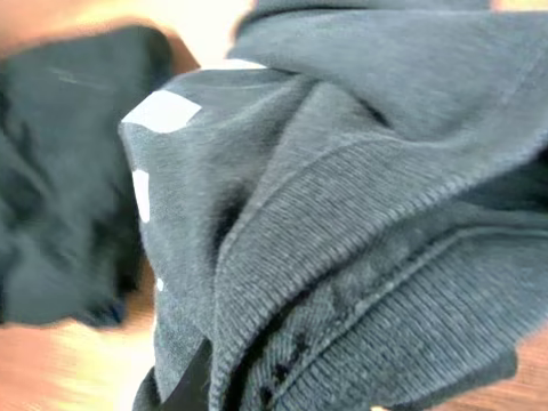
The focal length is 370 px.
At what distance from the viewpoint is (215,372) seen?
2.55 inches

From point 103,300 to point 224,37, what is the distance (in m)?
0.264

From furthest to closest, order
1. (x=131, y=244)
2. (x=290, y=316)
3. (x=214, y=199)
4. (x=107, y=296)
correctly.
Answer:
(x=131, y=244) → (x=107, y=296) → (x=214, y=199) → (x=290, y=316)

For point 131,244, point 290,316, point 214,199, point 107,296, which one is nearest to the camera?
point 290,316

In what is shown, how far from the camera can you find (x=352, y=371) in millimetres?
65

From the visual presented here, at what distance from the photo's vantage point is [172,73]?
0.358 m

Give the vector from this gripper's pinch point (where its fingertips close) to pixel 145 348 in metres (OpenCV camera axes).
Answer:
(-0.120, 0.105, 0.258)

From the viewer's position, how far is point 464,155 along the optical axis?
7.3 centimetres

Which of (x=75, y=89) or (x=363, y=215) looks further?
(x=75, y=89)

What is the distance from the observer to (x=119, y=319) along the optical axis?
1.218 feet

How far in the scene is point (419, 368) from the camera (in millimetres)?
66

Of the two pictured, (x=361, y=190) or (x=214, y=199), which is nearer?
(x=361, y=190)

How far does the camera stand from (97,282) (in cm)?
27.0

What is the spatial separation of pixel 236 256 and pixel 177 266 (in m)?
0.031

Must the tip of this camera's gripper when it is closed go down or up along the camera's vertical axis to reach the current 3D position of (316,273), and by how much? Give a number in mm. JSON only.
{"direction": "up", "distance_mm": 22}

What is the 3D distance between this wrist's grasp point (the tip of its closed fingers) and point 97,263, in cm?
22.2

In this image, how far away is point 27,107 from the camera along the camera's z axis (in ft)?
1.116

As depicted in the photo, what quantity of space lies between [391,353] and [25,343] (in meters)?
0.513

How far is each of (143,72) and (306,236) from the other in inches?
11.98

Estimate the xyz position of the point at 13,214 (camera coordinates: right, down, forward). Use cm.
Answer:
(-23.4, 0.8, 31.9)

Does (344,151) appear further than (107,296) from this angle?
No

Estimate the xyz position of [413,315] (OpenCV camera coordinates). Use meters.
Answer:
(0.025, 0.020, 0.067)

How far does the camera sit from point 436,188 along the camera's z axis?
0.068 m

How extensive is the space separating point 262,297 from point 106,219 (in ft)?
0.853

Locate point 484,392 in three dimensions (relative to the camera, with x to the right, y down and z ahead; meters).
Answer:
(0.131, 0.116, 0.233)

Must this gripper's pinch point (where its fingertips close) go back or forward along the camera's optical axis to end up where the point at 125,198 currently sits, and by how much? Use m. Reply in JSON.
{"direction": "forward", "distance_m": 0.200}
